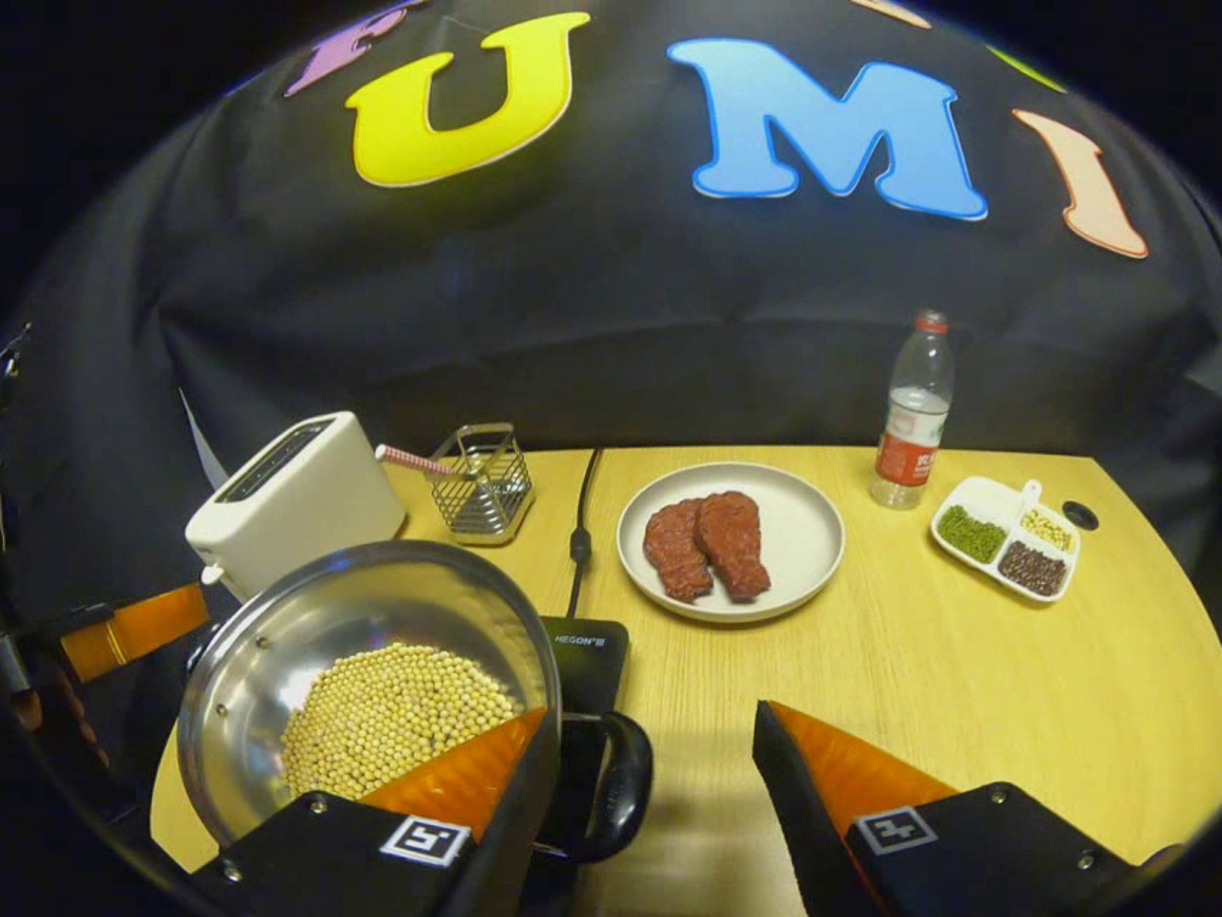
If the plate at [803, 528] were knocked straight sideways toward the closer of the photo's left and right edges, which edge would it head for, right or left? right
If a marble started at the bottle at [924, 360] and rolled straight toward the left edge of the photo, would it cross the photo's centre line? yes
